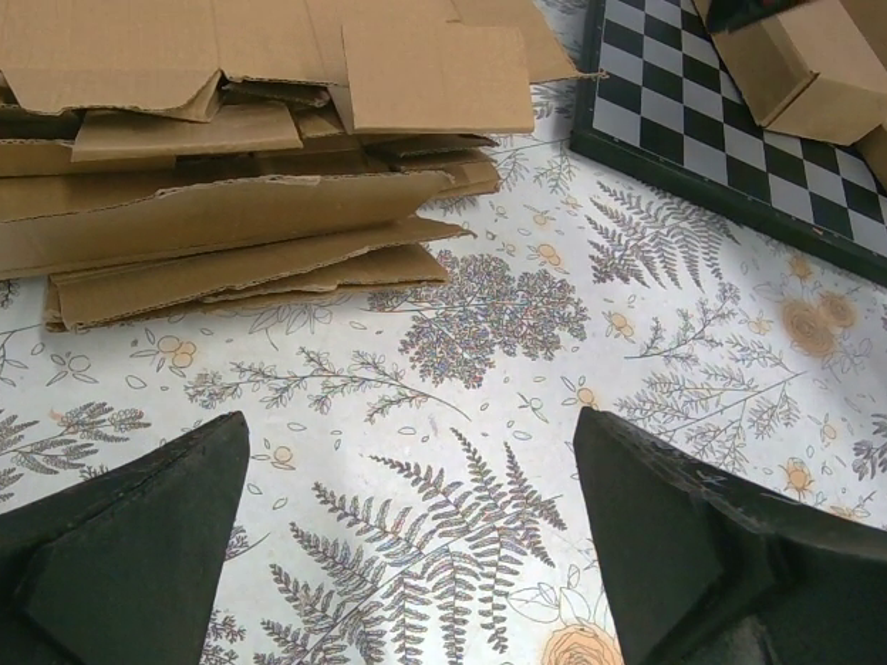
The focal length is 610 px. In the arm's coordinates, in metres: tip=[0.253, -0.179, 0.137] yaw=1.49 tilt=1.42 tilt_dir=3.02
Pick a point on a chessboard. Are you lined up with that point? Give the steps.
Chessboard: pixel (665, 127)
Where the gripper would land if lowered straight down: (323, 543)
Offset right in the picture: about 0.216 m
Offset up in the picture: about 0.302 m
Picture right, in the arm's axes = (cos(yaw), sin(yaw)) = (cos(1.49), sin(1.49)) = (0.081, 0.997)
Picture up, in the arm's axes = (-sin(yaw), cos(yaw)) = (-0.997, 0.081)
Move = offset right * picture right + offset up * picture up = 0.216 * (0.081, 0.997) + 0.302 * (-0.997, 0.081) = (-0.284, 0.240) m
Goal = tip + move = (0.253, -0.179) + (-0.284, 0.240) = (-0.031, 0.061) m
Distance to move = sqrt((-0.284)^2 + 0.240^2) = 0.372 m
Lined up (within 0.02 m)? 0.372 >= 0.02, so no
